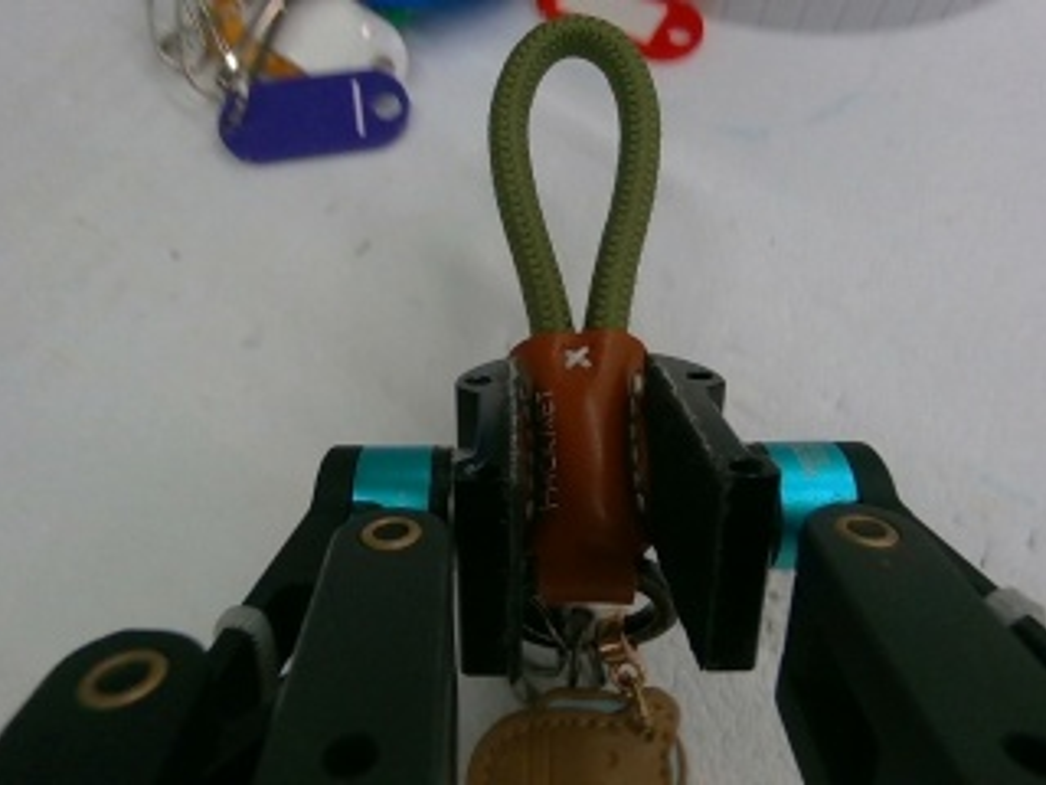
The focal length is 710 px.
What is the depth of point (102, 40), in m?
0.20
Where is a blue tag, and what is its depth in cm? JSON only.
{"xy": [328, 112], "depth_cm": 17.5}
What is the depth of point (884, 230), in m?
0.16
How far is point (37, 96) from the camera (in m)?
0.19
